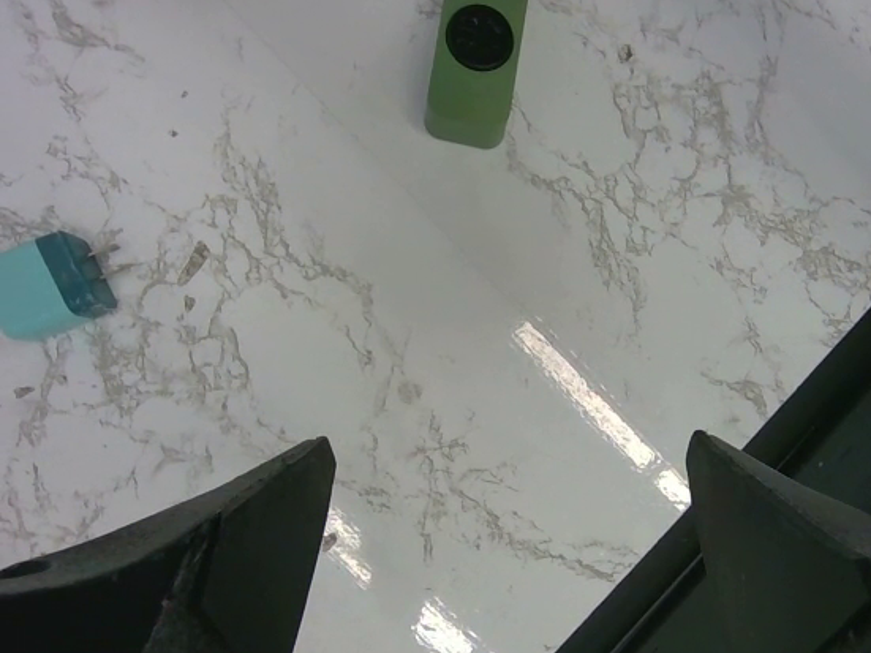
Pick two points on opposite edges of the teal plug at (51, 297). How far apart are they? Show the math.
True size ~ 4.4 cm
Endpoints: (28, 243), (65, 330)
Size in pixels = sqrt((65 - 28)**2 + (330 - 243)**2) = 95 px
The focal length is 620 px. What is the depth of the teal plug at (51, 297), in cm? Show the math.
Depth = focal length * true size / size in pixels = 620 * 4.4 / 95 = 28.7 cm
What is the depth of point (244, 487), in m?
0.109
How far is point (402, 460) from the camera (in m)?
0.349
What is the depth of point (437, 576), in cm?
35.0
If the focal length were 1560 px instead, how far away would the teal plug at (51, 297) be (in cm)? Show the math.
Depth = focal length * true size / size in pixels = 1560 * 4.4 / 95 = 72.3 cm
